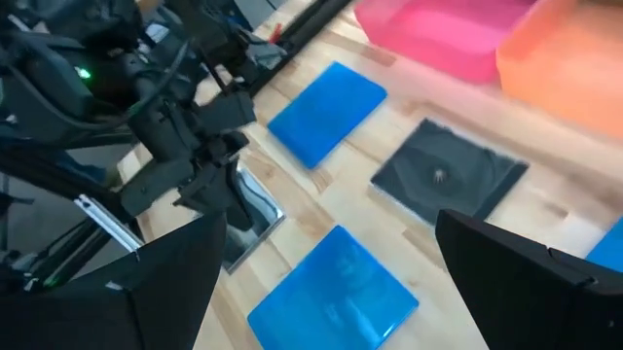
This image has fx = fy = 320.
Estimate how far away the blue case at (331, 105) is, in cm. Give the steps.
Physical size ~ 17.1 cm
Edges: (288, 148), (361, 76)
Size in pixels = sqrt((361 - 288)**2 + (148 - 76)**2) = 103 px
Depth = focal length * physical size / size in pixels = 320 * 17.1 / 103 = 53.1 cm
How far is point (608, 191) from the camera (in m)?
0.318
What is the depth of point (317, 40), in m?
0.641
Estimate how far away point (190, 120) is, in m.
0.296
